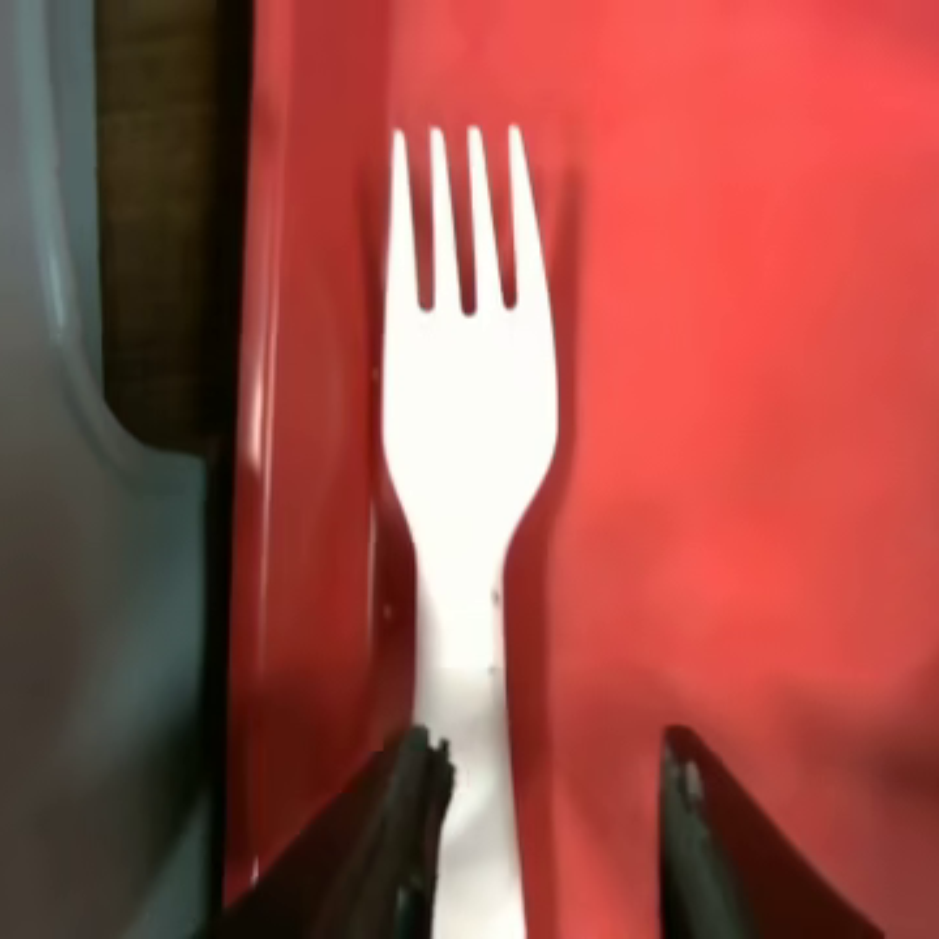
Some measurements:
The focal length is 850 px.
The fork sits 2.2 inches from the gripper's fingertips.
